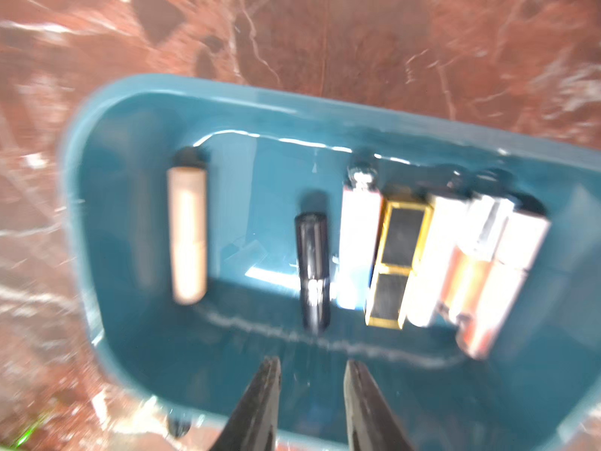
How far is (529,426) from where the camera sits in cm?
13.0

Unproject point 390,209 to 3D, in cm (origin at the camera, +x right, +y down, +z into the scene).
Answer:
(4.8, -0.8, 13.4)

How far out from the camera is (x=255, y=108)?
0.088m

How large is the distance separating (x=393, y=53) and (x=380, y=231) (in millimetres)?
89

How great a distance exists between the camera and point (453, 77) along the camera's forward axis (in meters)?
0.131

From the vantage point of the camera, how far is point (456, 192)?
0.469 ft

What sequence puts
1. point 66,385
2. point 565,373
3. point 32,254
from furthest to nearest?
point 66,385 → point 32,254 → point 565,373

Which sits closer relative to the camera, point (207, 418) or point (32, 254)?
point (207, 418)

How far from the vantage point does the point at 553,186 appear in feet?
0.413

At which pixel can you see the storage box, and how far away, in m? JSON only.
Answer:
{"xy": [254, 187], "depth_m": 0.164}

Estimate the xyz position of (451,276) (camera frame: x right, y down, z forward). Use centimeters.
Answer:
(9.1, 2.9, 14.8)

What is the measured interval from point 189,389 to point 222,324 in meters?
0.047

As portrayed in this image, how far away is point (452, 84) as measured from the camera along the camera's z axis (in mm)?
132

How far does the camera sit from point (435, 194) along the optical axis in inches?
5.36

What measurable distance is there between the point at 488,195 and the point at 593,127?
0.222 feet

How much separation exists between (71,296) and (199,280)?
133 millimetres

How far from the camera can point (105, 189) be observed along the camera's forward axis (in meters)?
0.122

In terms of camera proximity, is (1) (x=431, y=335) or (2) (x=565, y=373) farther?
(1) (x=431, y=335)
